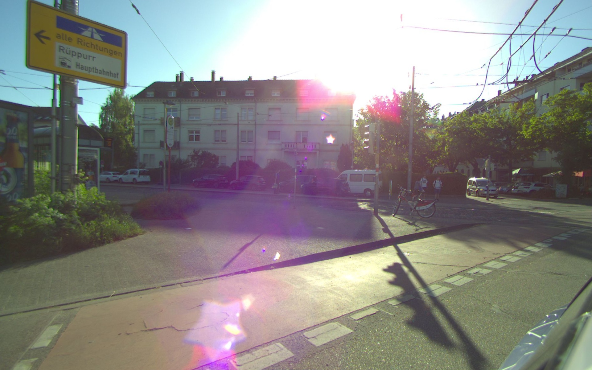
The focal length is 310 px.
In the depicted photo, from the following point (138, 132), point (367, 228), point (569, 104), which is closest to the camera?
point (367, 228)

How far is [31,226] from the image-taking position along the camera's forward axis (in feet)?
17.9

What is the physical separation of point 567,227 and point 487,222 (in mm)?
2069

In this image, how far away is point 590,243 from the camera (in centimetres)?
707

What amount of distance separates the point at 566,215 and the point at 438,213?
5.50 m

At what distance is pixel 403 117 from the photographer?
30443mm

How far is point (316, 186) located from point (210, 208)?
1310cm

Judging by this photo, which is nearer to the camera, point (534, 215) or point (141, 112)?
point (534, 215)

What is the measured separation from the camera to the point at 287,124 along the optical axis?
4751 centimetres

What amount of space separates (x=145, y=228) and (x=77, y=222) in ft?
4.56

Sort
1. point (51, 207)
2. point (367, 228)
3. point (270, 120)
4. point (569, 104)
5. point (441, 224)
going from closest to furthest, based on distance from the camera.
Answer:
point (51, 207)
point (367, 228)
point (441, 224)
point (569, 104)
point (270, 120)

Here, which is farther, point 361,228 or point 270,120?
point 270,120

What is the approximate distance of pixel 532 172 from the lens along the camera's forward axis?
4553 cm

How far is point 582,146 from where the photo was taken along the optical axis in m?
26.5

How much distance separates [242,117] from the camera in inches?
1930

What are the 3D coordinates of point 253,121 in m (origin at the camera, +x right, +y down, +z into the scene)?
(-6.03, -9.04, 48.13)

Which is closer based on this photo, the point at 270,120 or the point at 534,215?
the point at 534,215

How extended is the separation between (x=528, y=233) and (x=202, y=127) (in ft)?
154

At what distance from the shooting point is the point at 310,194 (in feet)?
70.0

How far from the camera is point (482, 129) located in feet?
125

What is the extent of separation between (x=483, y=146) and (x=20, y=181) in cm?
4576

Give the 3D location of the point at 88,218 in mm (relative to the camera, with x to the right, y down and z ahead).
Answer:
(-4352, 761, 6544)

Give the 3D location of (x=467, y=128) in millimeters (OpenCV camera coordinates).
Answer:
(28067, -8161, 48848)
